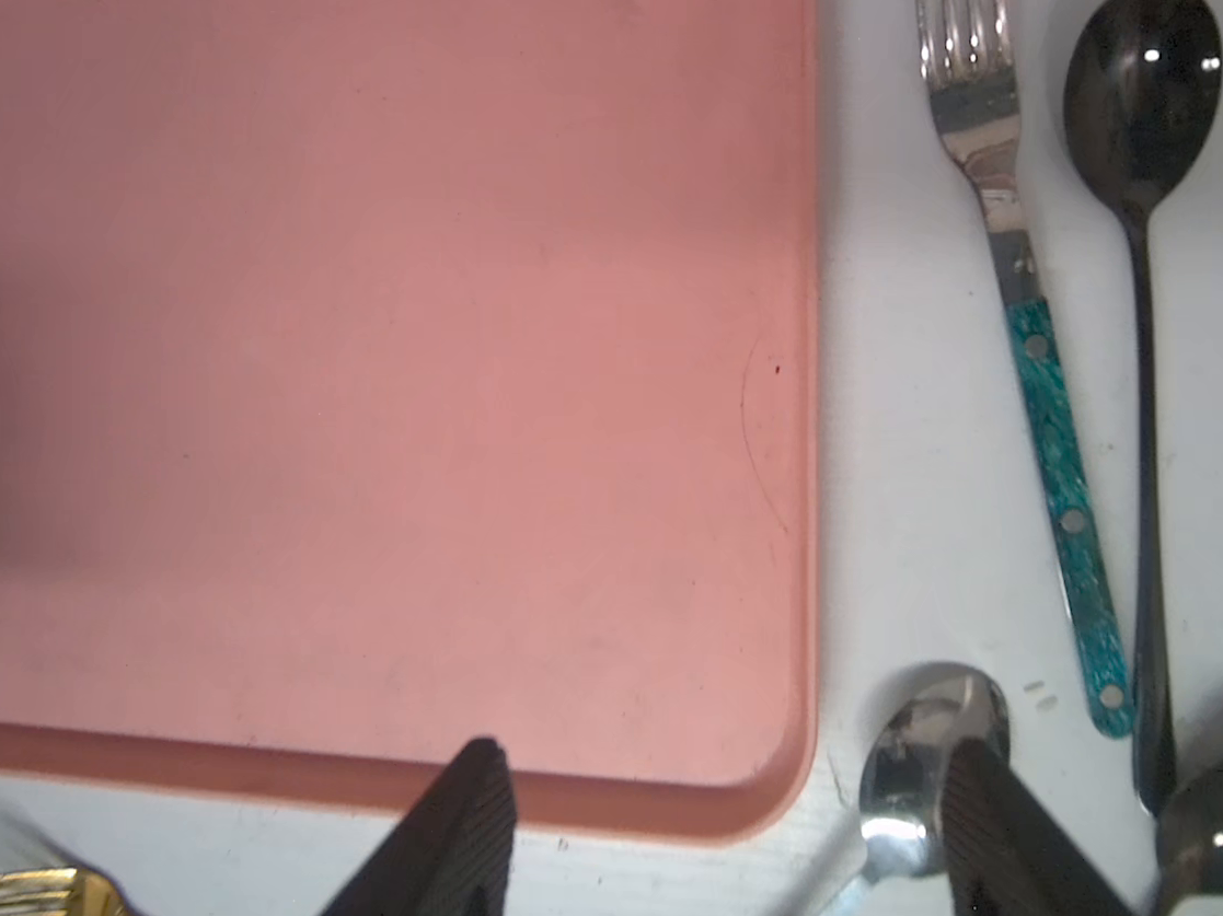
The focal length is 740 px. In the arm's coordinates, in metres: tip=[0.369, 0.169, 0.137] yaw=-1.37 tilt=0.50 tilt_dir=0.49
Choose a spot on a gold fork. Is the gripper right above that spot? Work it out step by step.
Gold fork: pixel (60, 905)
Going straight down, the gripper lands at: (792, 546)
Error right in the image ≈ -0.259 m
Error up in the image ≈ -0.131 m
Image right, in the arm's axes = (cos(yaw), sin(yaw)) = (cos(-1.37), sin(-1.37)) = (0.199, -0.980)
Image up, in the arm's axes = (-sin(yaw), cos(yaw)) = (0.980, 0.199)
Move = error right * image right + error up * image up = -0.259 * (0.199, -0.980) + (-0.131) * (0.980, 0.199) = (-0.180, 0.228) m
New position = tip + move = (0.369, 0.169) + (-0.180, 0.228) = (0.189, 0.397) m
Distance to move = sqrt((-0.180)^2 + 0.228^2) = 0.290 m
Lined up (within 0.02 m)? 0.290 >= 0.02, so no
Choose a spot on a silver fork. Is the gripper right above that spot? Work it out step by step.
Silver fork: pixel (966, 34)
Going straight down, the gripper lands at: (792, 546)
Error right in the image ≈ 0.050 m
Error up in the image ≈ 0.140 m
Image right, in the arm's axes = (cos(yaw), sin(yaw)) = (cos(-1.37), sin(-1.37)) = (0.199, -0.980)
Image up, in the arm's axes = (-sin(yaw), cos(yaw)) = (0.980, 0.199)
Move = error right * image right + error up * image up = 0.050 * (0.199, -0.980) + 0.140 * (0.980, 0.199) = (0.147, -0.021) m
New position = tip + move = (0.369, 0.169) + (0.147, -0.021) = (0.516, 0.148) m
Distance to move = sqrt(0.147^2 + (-0.021)^2) = 0.148 m
Lined up (within 0.02 m)? 0.148 >= 0.02, so no
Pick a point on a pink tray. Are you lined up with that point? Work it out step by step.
Pink tray: pixel (295, 221)
Going straight down, the gripper lands at: (792, 546)
Error right in the image ≈ -0.165 m
Error up in the image ≈ 0.094 m
Image right, in the arm's axes = (cos(yaw), sin(yaw)) = (cos(-1.37), sin(-1.37)) = (0.199, -0.980)
Image up, in the arm's axes = (-sin(yaw), cos(yaw)) = (0.980, 0.199)
Move = error right * image right + error up * image up = -0.165 * (0.199, -0.980) + 0.094 * (0.980, 0.199) = (0.059, 0.180) m
New position = tip + move = (0.369, 0.169) + (0.059, 0.180) = (0.428, 0.349) m
Distance to move = sqrt(0.059^2 + 0.180^2) = 0.189 m
Lined up (within 0.02 m)? 0.189 >= 0.02, so no
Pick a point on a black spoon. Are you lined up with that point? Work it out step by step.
Black spoon: pixel (1149, 61)
Going straight down, the gripper lands at: (792, 546)
Error right in the image ≈ 0.093 m
Error up in the image ≈ 0.124 m
Image right, in the arm's axes = (cos(yaw), sin(yaw)) = (cos(-1.37), sin(-1.37)) = (0.199, -0.980)
Image up, in the arm's axes = (-sin(yaw), cos(yaw)) = (0.980, 0.199)
Move = error right * image right + error up * image up = 0.093 * (0.199, -0.980) + 0.124 * (0.980, 0.199) = (0.140, -0.066) m
New position = tip + move = (0.369, 0.169) + (0.140, -0.066) = (0.509, 0.103) m
Distance to move = sqrt(0.140^2 + (-0.066)^2) = 0.155 m
Lined up (within 0.02 m)? 0.155 >= 0.02, so no
